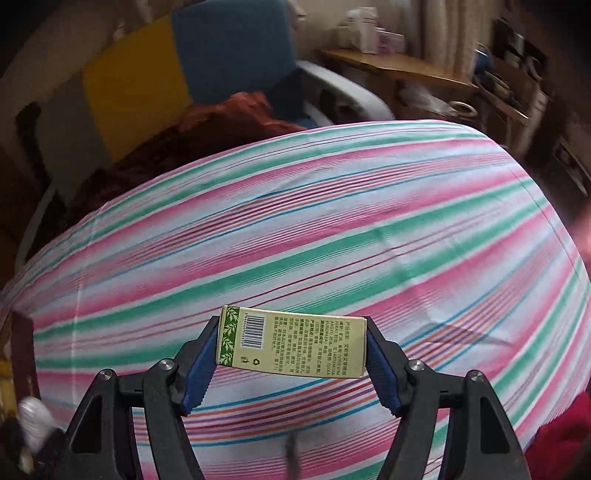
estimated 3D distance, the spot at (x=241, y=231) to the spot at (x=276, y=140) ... 0.164 m
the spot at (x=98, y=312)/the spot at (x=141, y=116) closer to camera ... The spot at (x=98, y=312)
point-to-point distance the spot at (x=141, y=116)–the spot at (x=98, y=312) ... 0.716 m
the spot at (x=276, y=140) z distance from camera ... 0.292 m
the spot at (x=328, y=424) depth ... 0.124 m
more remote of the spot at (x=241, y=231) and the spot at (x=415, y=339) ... The spot at (x=241, y=231)
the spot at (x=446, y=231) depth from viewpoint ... 0.191 m
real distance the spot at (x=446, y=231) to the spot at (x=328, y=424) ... 0.205 m
